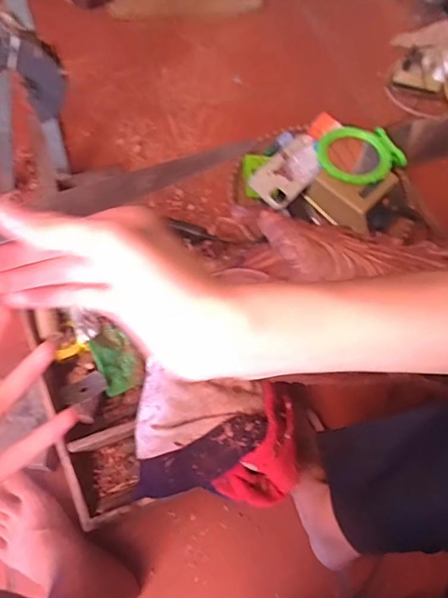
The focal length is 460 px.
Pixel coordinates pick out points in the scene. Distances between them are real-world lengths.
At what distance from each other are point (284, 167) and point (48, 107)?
396 millimetres

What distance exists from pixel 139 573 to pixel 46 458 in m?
0.190

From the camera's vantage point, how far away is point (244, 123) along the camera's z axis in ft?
3.120

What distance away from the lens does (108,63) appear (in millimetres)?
988

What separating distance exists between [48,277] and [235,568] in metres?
0.508

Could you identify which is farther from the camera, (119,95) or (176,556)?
(119,95)

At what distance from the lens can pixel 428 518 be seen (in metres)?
0.378

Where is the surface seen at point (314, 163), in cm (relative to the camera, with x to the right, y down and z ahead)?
(15.6, -23.4, 79.8)

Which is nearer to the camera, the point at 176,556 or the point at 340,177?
the point at 176,556

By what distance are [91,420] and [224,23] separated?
0.907 meters

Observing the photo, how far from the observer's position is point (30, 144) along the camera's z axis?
0.831 m

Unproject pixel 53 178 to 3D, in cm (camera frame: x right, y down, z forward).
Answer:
(-29.6, -20.9, 79.4)

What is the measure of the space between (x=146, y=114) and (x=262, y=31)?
349 mm

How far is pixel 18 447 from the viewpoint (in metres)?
0.286

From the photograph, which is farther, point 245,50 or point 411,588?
point 245,50

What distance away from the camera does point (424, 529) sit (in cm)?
38.9

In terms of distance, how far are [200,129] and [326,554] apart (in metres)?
0.774

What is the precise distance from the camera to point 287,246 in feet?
1.566

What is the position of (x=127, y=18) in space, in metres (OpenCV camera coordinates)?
(-0.216, -0.630, 1.034)

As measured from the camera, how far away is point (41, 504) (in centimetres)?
57.8

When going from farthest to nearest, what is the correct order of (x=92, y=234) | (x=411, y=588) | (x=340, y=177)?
(x=340, y=177), (x=411, y=588), (x=92, y=234)

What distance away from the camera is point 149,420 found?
1.685 ft

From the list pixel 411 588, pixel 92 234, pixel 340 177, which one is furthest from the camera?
pixel 340 177
